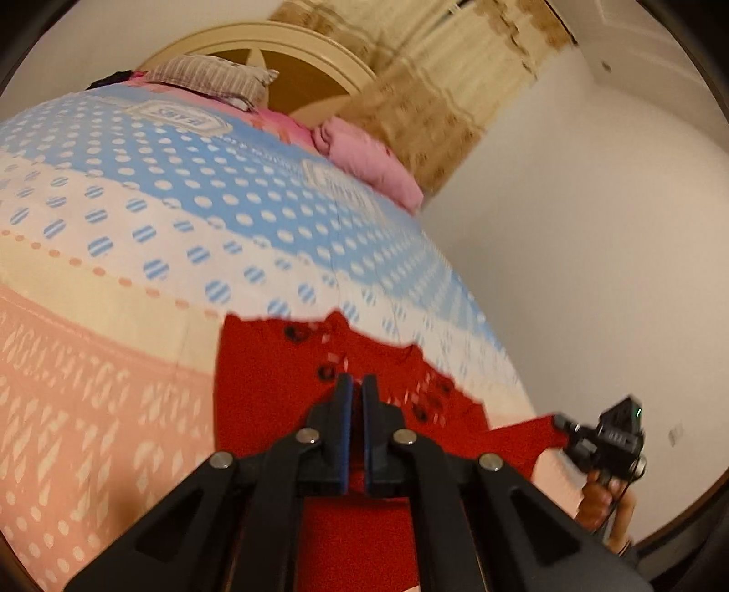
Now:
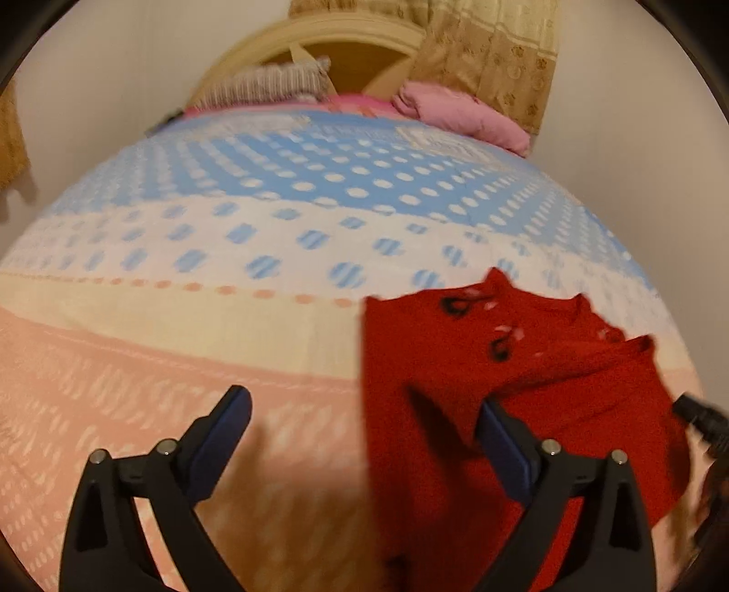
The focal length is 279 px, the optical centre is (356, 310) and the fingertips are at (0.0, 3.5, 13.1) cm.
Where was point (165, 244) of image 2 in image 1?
[82, 223]
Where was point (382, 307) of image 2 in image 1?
[238, 324]
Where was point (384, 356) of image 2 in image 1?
[234, 361]
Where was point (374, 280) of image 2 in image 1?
[237, 300]
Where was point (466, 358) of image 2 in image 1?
[297, 374]
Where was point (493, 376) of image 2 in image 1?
[316, 392]
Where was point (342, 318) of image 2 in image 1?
[208, 326]
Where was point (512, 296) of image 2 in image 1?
[347, 335]
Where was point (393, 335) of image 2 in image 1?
[244, 347]
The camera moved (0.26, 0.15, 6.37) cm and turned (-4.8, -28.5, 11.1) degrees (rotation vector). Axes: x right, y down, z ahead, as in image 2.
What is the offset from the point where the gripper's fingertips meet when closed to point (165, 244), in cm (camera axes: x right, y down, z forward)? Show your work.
In image 1: (82, 223)
Lens distortion: too large to triangulate
Depth ~ 23.2 cm
Right of the camera ~ -19.6 cm
Down from the camera ~ -6.8 cm
Offset = (right, down, depth) - fingertips = (-19.6, -6.8, 23.2) - (0.0, 3.5, 13.1) = (-19.6, -10.3, 10.1) cm
Is that point where the fingertips would close? no
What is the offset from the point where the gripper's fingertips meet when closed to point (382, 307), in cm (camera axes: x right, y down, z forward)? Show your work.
In image 1: (238, 324)
Lens distortion: small
With the camera's turn undone = (238, 324) rotated by (4.8, 28.5, -11.1) degrees = (385, 308)
Shift in x = 385 - 382 = 3 px, too small to triangulate
Depth ~ 20.4 cm
Right of the camera = (x - centre x) * depth / focal length = (382 - 356) * 20.4 / 279 = 1.9 cm
Down from the camera = (y - centre y) * depth / focal length = (307 - 310) * 20.4 / 279 = -0.2 cm
Offset = (right, down, depth) - fingertips = (1.9, -0.2, 20.4) - (0.0, 3.5, 13.1) = (1.9, -3.7, 7.3) cm
Is that point where the fingertips would close? no
